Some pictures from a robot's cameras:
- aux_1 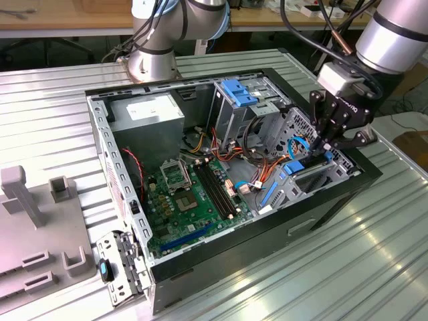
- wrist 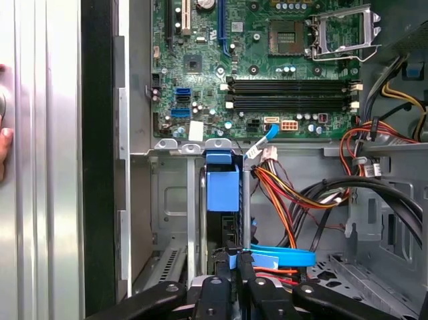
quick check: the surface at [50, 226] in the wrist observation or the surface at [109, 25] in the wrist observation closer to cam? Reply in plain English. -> Between the surface at [50, 226] in the wrist observation and the surface at [109, 25] in the wrist observation, the lens is nearest to the surface at [109, 25] in the wrist observation.
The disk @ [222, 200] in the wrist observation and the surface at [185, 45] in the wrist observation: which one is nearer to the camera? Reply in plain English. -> Of the surface at [185, 45] in the wrist observation and the disk @ [222, 200] in the wrist observation, the one nearer the lens is the disk @ [222, 200] in the wrist observation.
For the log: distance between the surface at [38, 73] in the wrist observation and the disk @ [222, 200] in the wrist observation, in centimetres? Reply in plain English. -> Between the surface at [38, 73] in the wrist observation and the disk @ [222, 200] in the wrist observation, the distance is 31.3 centimetres.
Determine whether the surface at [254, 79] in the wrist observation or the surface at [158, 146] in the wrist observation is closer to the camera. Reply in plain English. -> Between the surface at [158, 146] in the wrist observation and the surface at [254, 79] in the wrist observation, the nearer to the camera turns out to be the surface at [158, 146] in the wrist observation.
